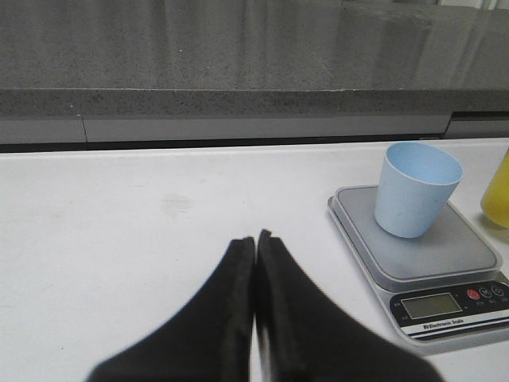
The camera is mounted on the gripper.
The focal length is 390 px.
To guide a person at the camera from the light blue cup to the yellow seasoning bottle at pixel 495,199, do I say go left or right? -> right
If a person looks straight into the lens, is the light blue cup on their left side relative to the yellow seasoning bottle at pixel 495,199? -> no
If the image is split into two equal columns numbered 0 and 1 from the right, which holds the scale at pixel 439,284, column 1 or column 0? -> column 0
